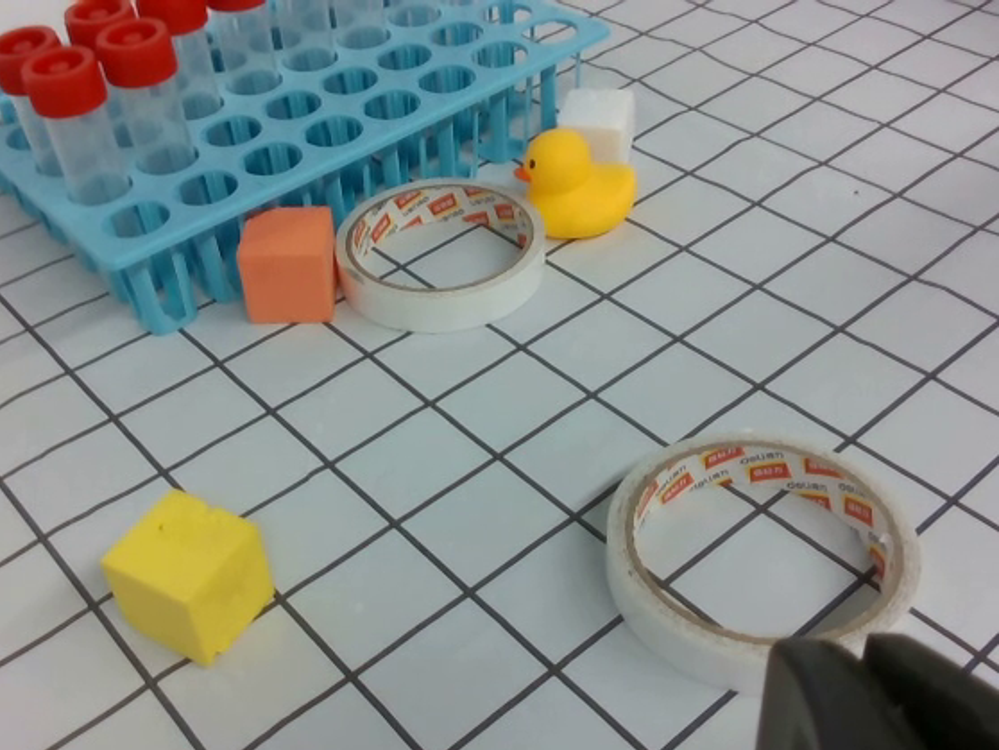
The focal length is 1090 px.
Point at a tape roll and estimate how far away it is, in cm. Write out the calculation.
Position in the image: (448, 308)
Edges: (337, 255), (543, 255)
Apparent span = 543 - 337 = 206 px
Actual span ≈ 8.7 cm
Depth = focal length × actual span / apparent span = 1090 × 8.7 / 206 = 46.0 cm
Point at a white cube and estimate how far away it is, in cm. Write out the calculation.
Position in the image: (598, 115)
Edges: (559, 125), (632, 125)
Apparent span = 632 - 559 = 73 px
Actual span ≈ 3.4 cm
Depth = focal length × actual span / apparent span = 1090 × 3.4 / 73 = 50.8 cm
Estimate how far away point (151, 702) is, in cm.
32.9
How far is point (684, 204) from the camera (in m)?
0.51
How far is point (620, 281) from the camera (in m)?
0.47
